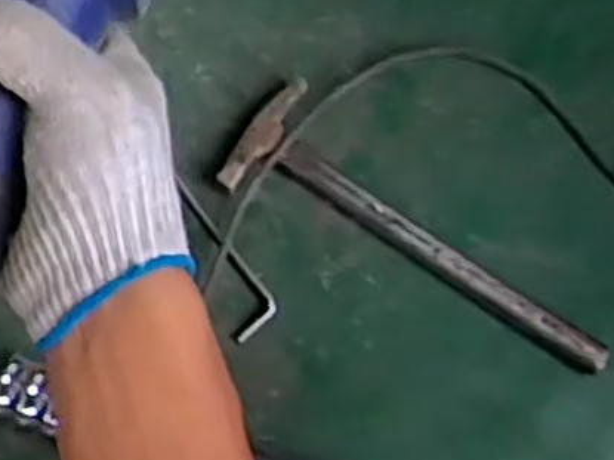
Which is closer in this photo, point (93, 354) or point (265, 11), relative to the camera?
point (93, 354)

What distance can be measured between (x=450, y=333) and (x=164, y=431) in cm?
40.8

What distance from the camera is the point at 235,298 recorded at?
0.73 m

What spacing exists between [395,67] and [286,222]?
13.9cm

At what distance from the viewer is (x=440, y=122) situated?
0.75 metres

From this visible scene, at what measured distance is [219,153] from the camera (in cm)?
74.4

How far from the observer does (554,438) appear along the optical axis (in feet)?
2.34

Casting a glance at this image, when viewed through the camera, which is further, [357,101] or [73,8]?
[357,101]

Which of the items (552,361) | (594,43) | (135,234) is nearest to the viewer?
(135,234)

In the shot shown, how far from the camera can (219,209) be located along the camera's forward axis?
0.73 m

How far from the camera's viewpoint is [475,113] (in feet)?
2.44

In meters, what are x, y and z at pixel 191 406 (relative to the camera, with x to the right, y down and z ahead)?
(-0.040, 0.061, 0.353)

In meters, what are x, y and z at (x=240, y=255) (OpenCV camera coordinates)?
(-0.048, 0.018, 0.741)

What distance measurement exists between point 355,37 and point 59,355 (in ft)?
1.54

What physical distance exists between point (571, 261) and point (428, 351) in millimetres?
129

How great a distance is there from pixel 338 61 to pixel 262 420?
269 millimetres

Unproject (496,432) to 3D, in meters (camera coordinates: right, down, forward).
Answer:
(0.130, 0.140, 0.719)

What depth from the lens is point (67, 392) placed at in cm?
36.5

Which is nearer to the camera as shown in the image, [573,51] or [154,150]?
[154,150]

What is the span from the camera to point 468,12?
2.593 ft

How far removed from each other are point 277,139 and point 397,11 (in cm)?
13.8

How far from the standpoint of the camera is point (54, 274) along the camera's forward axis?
35.8 cm

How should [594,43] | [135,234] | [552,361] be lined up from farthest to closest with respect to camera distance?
[594,43]
[552,361]
[135,234]
